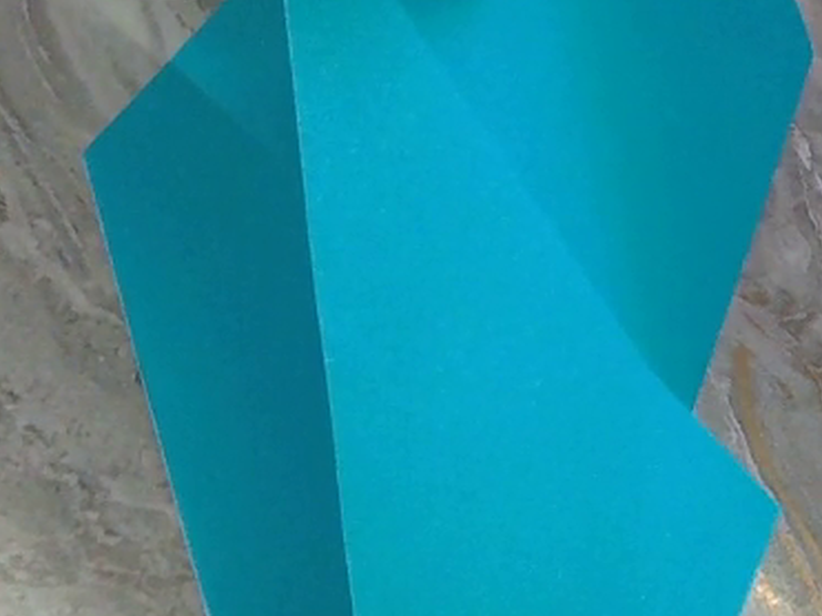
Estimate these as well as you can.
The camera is 0.12m above the floor.
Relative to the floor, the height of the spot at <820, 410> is 0.00m.
